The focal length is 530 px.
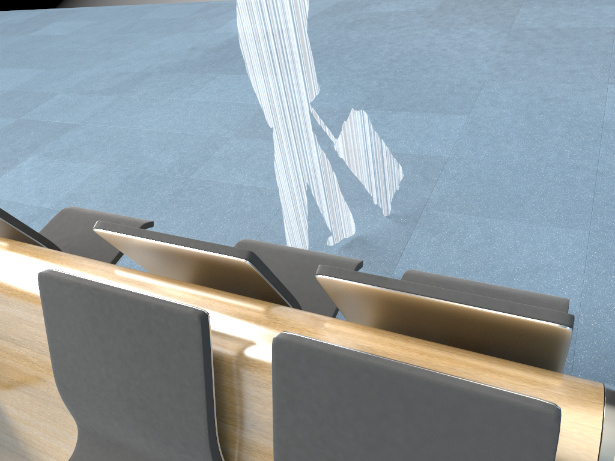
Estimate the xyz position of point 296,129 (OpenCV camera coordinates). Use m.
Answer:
(-0.04, -0.40, 2.10)

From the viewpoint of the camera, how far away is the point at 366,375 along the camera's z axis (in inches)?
35.8

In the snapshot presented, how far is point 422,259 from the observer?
7.79ft

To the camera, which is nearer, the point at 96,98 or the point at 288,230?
the point at 288,230

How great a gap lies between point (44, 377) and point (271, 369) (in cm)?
81

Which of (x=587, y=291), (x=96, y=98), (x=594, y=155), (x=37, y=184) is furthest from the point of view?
(x=96, y=98)

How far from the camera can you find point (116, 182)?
3406 millimetres

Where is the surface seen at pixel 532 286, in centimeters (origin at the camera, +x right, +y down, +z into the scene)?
(90, 22, 214)

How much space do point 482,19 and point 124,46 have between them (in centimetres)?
367

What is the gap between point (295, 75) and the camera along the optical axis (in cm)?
198

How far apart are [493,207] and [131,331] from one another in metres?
1.93

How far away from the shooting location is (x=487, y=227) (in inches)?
96.9

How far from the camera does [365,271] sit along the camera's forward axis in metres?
2.38

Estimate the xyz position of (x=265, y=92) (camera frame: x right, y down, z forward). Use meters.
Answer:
(-0.15, -0.50, 1.94)

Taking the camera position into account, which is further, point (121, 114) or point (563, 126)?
point (121, 114)

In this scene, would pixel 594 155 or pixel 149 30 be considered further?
pixel 149 30

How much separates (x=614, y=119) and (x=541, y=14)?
1.83 m

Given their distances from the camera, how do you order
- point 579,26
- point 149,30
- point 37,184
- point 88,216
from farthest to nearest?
point 149,30
point 579,26
point 37,184
point 88,216

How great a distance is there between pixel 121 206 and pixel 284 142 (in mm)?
1494

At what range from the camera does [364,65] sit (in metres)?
4.21

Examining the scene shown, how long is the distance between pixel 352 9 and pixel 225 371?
4.94 m

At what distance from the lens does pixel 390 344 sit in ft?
3.47

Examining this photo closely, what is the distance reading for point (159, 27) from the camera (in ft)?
19.9
